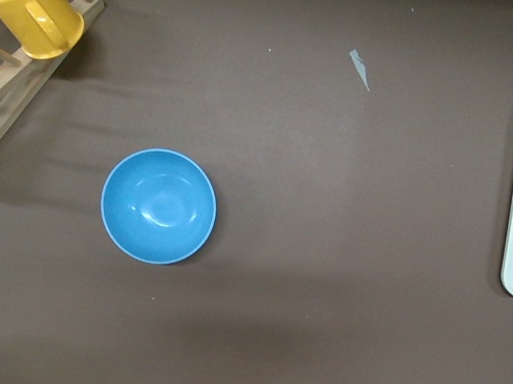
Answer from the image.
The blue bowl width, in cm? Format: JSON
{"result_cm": 13.7}
